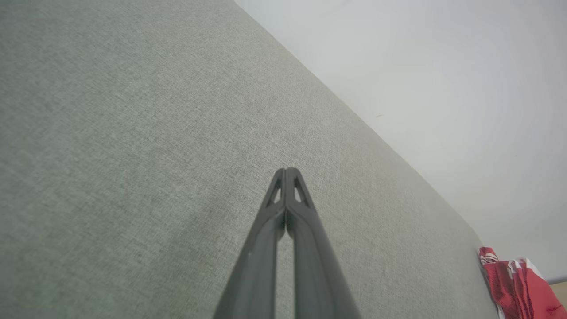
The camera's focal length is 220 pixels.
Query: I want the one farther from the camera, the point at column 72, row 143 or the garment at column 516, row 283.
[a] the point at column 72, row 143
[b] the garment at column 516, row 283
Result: b
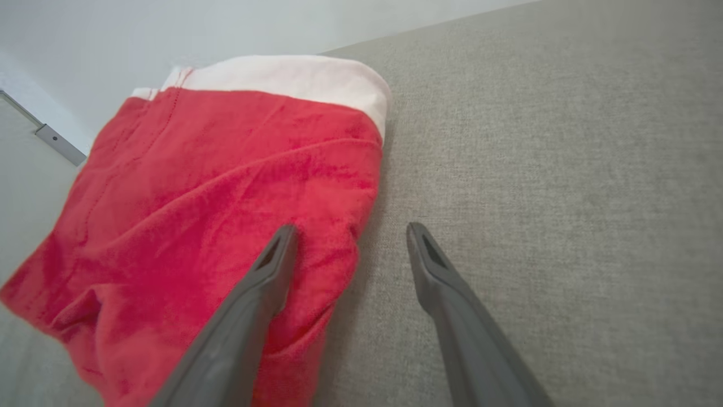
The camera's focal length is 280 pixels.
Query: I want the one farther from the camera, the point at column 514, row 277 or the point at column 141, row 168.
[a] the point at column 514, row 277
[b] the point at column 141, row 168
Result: b
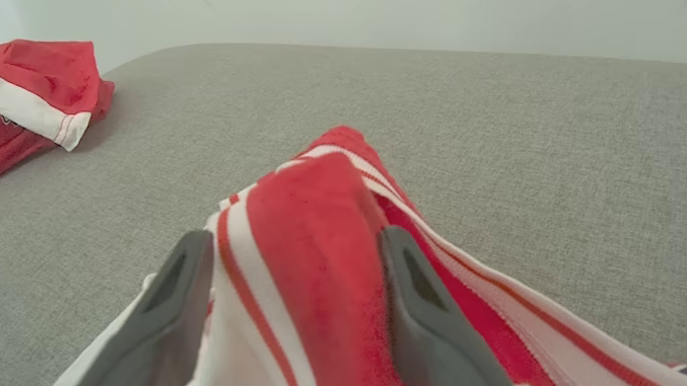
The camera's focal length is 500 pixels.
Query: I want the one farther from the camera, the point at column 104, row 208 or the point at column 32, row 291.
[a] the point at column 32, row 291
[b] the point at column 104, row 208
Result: b
